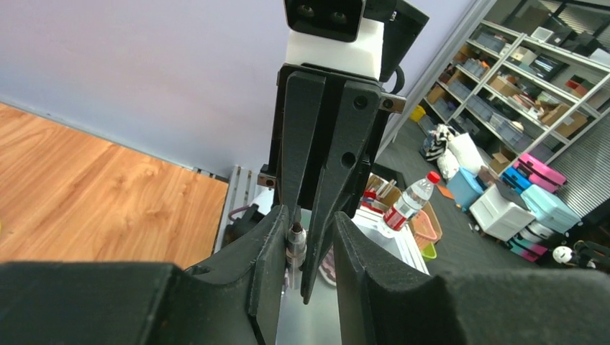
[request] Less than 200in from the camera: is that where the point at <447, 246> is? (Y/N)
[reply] Y
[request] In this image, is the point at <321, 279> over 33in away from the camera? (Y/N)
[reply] N
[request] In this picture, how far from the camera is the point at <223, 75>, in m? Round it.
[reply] Roughly 0.67m from the viewpoint.
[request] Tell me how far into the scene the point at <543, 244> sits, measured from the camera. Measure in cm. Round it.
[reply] The depth is 330cm.
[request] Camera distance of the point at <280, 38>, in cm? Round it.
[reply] Close to 63cm.
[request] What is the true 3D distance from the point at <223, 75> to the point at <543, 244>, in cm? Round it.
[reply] Around 388cm, point to point.
